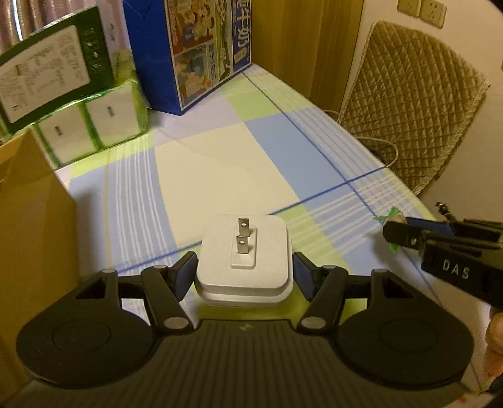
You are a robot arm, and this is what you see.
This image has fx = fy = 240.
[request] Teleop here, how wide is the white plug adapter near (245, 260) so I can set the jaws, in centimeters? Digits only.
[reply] 5.5
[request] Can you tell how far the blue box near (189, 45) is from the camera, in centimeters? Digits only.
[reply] 31.3
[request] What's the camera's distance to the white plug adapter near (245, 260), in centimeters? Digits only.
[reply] 13.2
